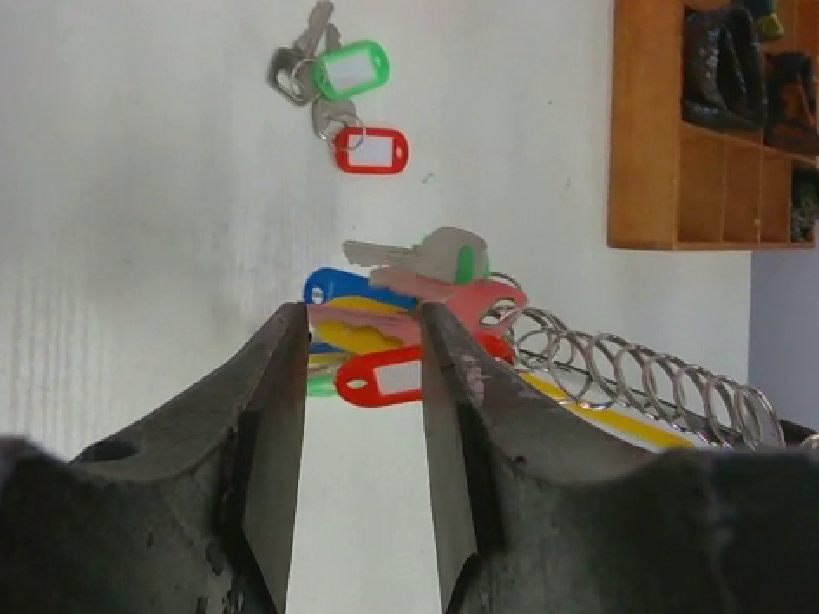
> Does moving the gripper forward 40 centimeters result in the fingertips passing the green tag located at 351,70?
yes
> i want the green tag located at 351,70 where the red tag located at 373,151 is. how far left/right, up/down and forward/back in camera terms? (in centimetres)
right 1.1 centimeters; down 3.6 centimeters; forward 1.4 centimeters
